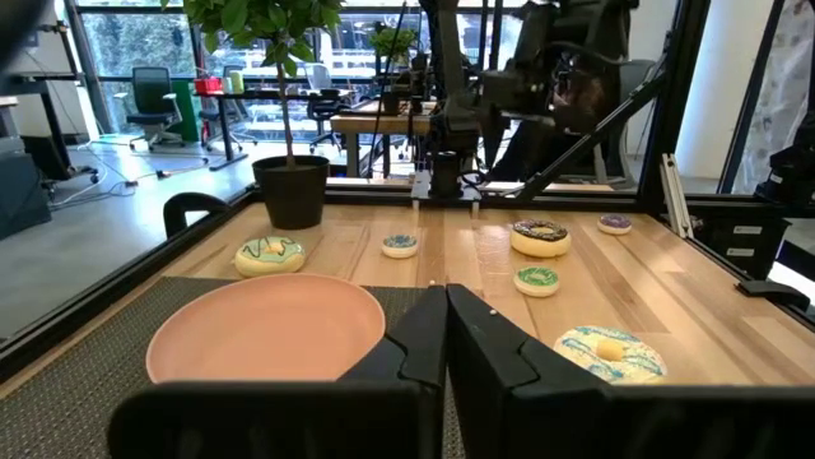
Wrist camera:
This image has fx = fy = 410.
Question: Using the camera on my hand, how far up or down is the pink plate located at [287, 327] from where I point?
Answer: 16.1 cm down

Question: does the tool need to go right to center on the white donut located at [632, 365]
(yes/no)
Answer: Yes

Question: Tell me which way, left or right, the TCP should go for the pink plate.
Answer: Left

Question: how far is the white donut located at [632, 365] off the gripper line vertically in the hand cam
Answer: 14.3 cm down

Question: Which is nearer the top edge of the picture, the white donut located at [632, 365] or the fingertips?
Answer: The fingertips

